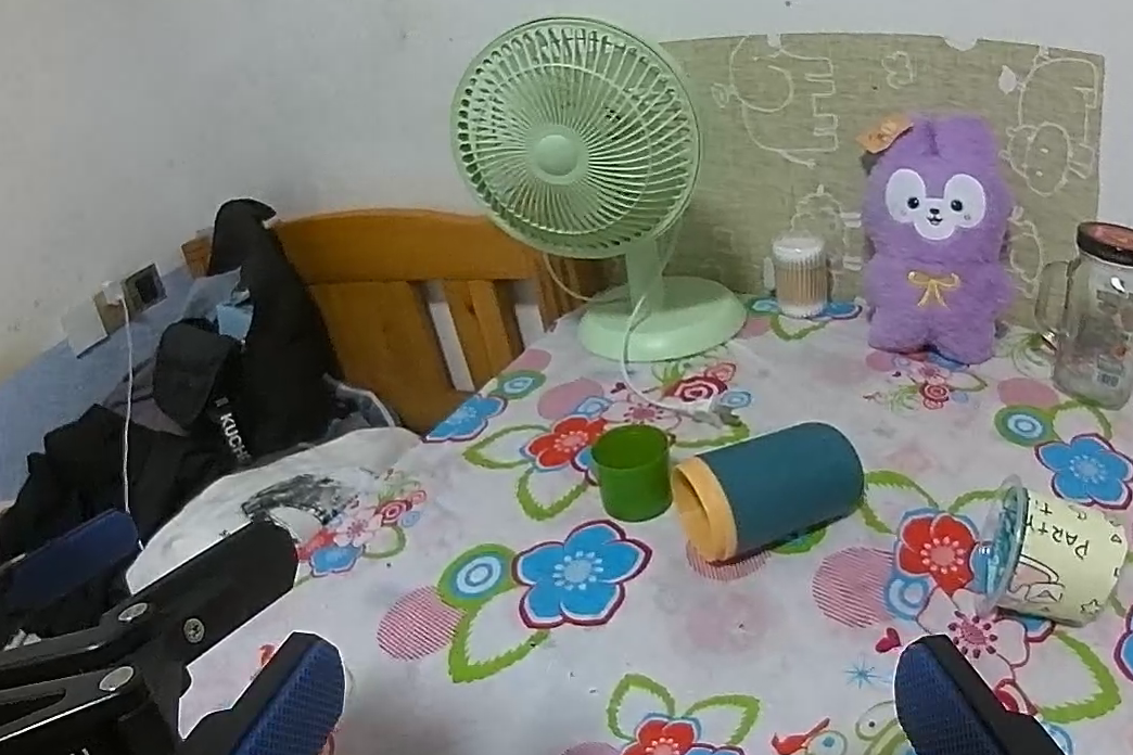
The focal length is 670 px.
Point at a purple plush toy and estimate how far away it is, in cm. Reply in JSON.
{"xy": [937, 230], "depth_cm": 50.5}
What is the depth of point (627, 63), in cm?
44.9
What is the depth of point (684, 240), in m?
0.733
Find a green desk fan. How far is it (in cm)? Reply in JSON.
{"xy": [586, 165], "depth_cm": 49.5}
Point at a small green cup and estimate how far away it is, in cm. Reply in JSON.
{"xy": [627, 471], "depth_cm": 42.5}
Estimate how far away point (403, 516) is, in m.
0.491
